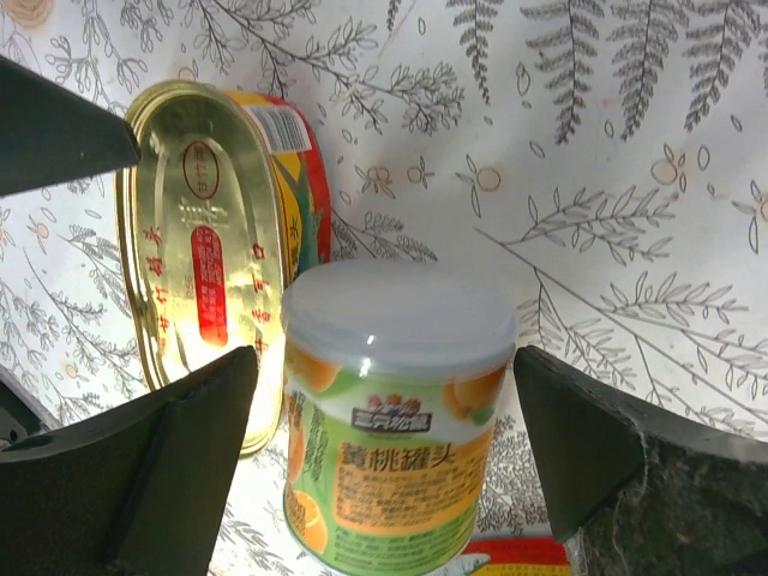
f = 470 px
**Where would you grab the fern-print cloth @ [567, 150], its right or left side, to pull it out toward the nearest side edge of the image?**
right

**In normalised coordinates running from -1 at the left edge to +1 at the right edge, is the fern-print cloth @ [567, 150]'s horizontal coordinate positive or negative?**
positive

